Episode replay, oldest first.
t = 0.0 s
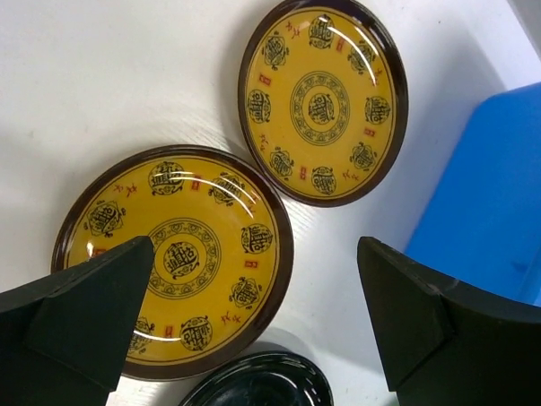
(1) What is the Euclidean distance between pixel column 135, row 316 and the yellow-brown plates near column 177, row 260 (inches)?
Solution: 4.1
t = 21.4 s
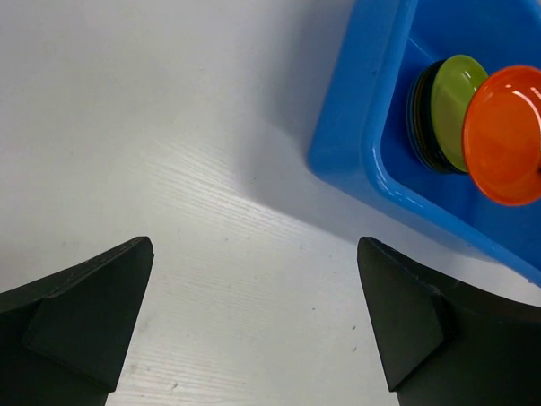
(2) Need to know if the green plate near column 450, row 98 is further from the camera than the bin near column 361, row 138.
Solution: Yep
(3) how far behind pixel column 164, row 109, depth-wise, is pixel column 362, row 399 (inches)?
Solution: 4.6
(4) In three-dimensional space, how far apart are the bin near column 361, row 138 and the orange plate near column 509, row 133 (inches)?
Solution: 9.2
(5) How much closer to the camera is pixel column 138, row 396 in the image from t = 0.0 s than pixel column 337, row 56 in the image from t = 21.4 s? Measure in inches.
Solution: 7.2
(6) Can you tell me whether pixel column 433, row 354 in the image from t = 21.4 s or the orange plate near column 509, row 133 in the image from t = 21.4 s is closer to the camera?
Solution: pixel column 433, row 354 in the image from t = 21.4 s
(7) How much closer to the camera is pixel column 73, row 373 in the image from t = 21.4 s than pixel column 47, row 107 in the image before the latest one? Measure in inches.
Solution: 4.1
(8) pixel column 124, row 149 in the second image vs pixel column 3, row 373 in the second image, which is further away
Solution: pixel column 124, row 149 in the second image
